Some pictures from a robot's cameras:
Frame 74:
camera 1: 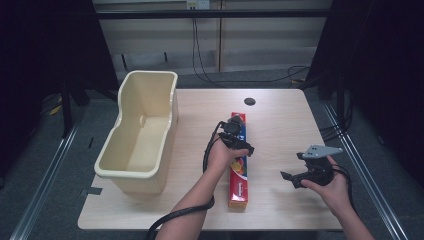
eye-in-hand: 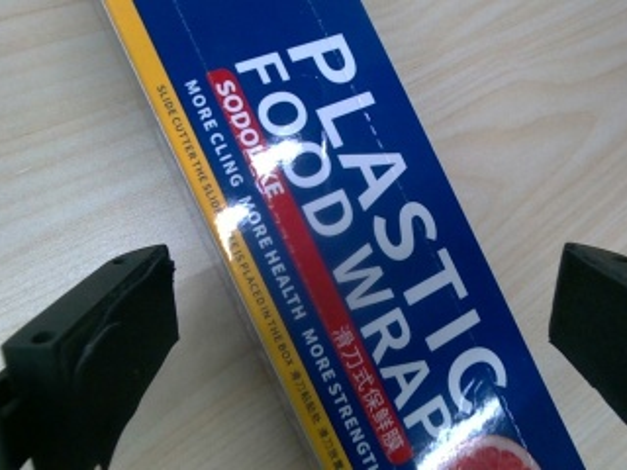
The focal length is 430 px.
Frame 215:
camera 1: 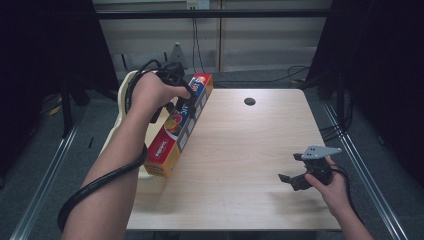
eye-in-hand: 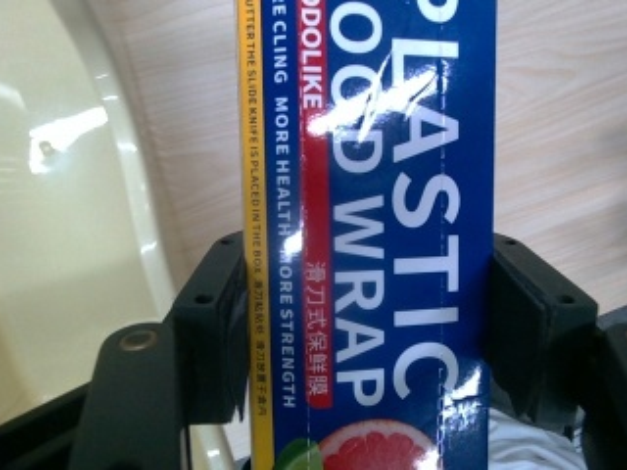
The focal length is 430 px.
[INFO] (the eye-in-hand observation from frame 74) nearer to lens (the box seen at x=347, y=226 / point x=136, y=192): the box seen at x=347, y=226
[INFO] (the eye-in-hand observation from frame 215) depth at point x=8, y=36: 11.0 inches
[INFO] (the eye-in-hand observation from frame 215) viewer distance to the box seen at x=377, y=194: 3.4 inches
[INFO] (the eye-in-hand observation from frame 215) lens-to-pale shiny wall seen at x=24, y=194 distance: 11.7 inches
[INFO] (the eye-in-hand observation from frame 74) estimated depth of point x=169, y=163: 5.1 inches
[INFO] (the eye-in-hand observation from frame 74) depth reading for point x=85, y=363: 2.4 inches
